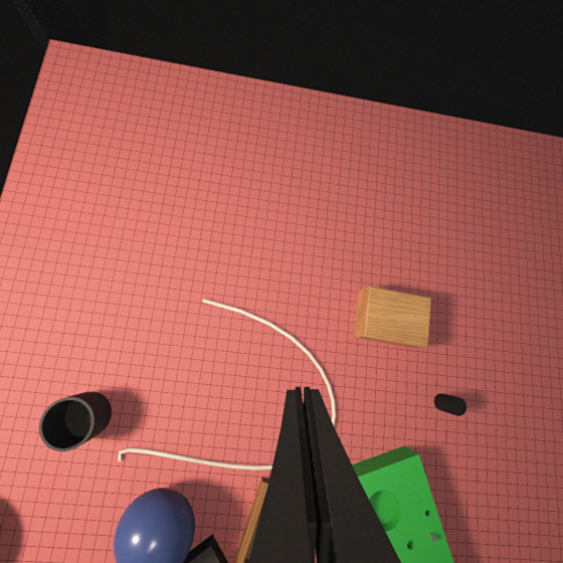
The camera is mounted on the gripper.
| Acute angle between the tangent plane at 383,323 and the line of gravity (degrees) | 90 |
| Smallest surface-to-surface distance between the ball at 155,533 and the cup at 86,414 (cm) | 7 |
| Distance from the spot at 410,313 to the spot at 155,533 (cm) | 30 |
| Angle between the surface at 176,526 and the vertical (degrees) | 41 |
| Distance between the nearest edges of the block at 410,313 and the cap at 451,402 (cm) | 6 |
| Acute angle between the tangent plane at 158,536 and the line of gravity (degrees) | 66 |
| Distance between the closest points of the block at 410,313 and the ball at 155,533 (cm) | 23 |
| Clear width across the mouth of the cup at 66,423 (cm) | 4 |
